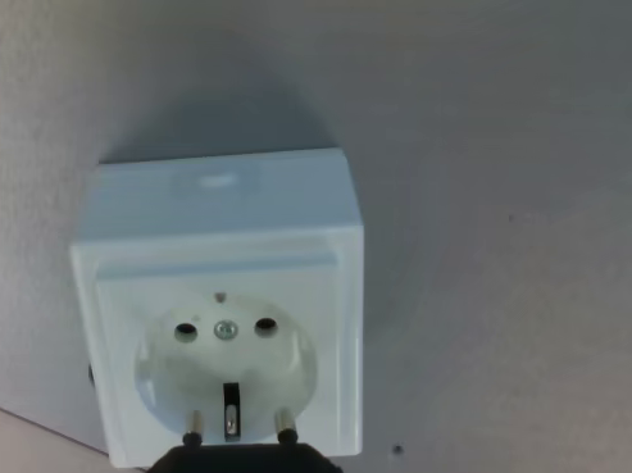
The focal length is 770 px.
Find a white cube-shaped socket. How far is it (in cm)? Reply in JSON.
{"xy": [219, 265], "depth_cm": 15.7}
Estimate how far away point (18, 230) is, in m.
0.208
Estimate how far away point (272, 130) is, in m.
0.191
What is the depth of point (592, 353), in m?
0.224
